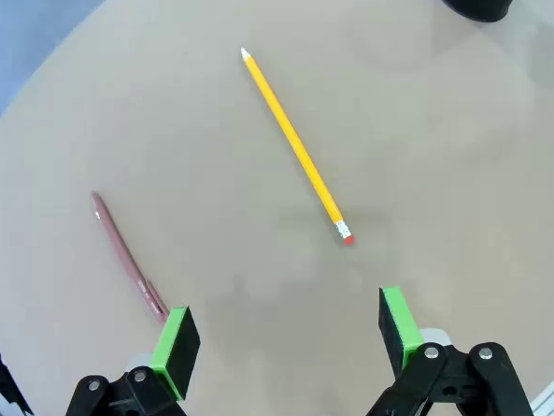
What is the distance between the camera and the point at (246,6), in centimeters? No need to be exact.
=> 28 cm
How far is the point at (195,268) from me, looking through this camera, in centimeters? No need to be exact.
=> 26 cm
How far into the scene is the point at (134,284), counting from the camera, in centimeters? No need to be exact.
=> 27 cm
